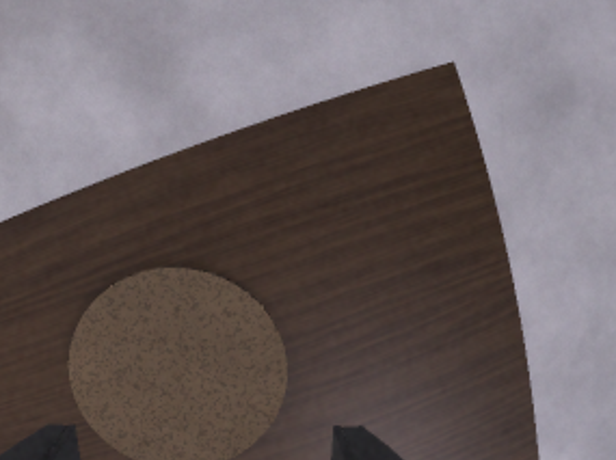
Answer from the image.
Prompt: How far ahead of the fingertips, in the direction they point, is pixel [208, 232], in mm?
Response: around 106 millimetres

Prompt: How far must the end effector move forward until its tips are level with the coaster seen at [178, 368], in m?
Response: around 0.101 metres

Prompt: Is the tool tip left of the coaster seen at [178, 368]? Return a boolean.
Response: false

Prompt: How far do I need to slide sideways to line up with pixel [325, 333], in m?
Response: 0.046 metres to the right

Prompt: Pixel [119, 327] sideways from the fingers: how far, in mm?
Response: 42 millimetres to the left

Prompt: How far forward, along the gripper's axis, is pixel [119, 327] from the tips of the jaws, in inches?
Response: around 3.9 inches

